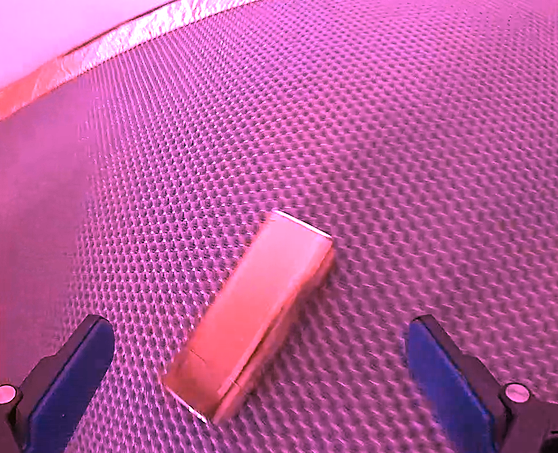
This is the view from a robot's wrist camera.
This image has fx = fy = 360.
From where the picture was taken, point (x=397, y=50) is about 19.2cm away.
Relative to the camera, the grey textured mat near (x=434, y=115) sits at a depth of 16.8cm.
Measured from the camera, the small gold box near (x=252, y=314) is 13.9cm away.
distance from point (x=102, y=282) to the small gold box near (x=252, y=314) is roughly 10.0cm
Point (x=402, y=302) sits 13.8cm from the camera.
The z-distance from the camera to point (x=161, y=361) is 15.4cm.
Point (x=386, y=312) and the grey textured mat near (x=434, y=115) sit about 10.6cm from each other.
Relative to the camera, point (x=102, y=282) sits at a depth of 18.3cm.
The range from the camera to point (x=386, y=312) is 13.9cm.
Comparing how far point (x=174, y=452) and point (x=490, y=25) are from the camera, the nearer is point (x=174, y=452).
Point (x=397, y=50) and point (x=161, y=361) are 22.3cm apart.
